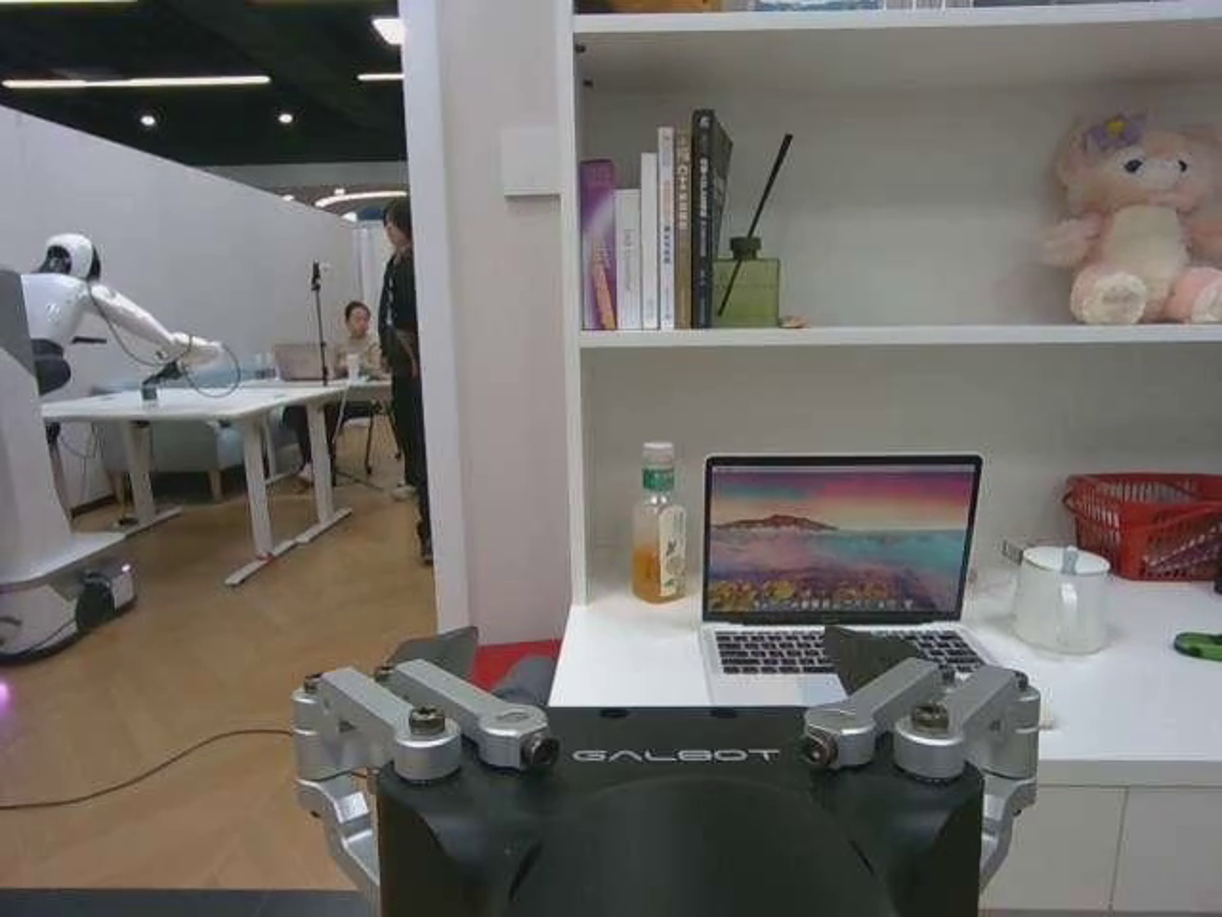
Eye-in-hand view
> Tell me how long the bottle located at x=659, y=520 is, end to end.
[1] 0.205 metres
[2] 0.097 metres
1
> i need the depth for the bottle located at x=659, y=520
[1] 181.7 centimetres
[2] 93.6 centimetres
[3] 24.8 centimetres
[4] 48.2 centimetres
2
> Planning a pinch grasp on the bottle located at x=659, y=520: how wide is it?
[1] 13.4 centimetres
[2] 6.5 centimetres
2
